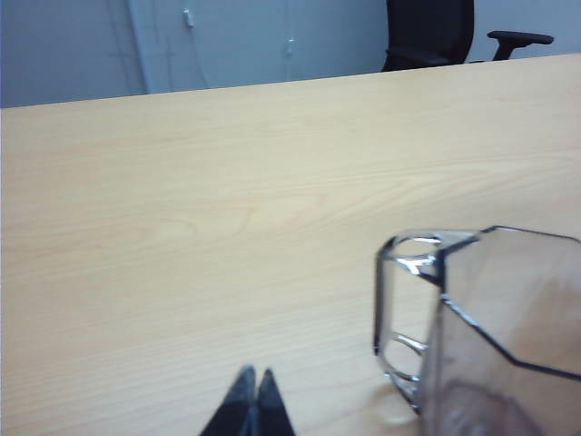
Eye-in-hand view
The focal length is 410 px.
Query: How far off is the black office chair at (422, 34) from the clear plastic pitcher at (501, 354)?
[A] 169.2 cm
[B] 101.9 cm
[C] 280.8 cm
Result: [A]
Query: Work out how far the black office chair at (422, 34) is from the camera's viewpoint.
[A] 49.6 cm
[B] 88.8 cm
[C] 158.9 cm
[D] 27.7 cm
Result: [C]
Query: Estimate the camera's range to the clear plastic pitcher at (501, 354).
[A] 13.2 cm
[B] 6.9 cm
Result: [A]
